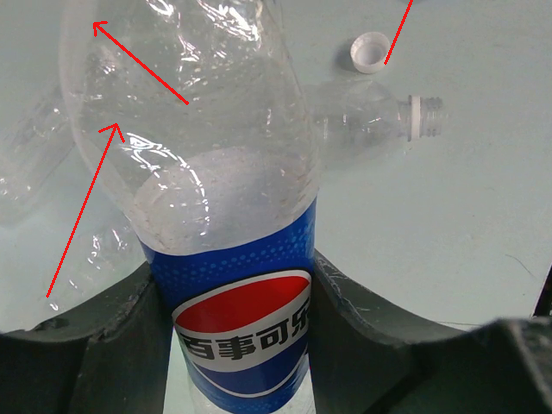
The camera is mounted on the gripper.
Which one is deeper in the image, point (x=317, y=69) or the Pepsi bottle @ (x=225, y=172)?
point (x=317, y=69)
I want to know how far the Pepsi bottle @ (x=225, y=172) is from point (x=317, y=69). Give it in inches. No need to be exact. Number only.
11
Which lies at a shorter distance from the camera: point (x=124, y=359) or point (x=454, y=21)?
point (x=124, y=359)
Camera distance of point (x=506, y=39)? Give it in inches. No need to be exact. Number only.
12
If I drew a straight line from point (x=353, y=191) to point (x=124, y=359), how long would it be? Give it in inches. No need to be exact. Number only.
10
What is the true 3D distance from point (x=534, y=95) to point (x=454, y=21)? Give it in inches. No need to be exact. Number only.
3
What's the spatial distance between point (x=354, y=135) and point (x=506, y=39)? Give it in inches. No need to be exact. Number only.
5
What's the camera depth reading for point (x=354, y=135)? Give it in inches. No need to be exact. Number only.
12
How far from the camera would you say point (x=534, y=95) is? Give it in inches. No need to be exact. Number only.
11
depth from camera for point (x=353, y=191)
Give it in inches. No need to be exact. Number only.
12
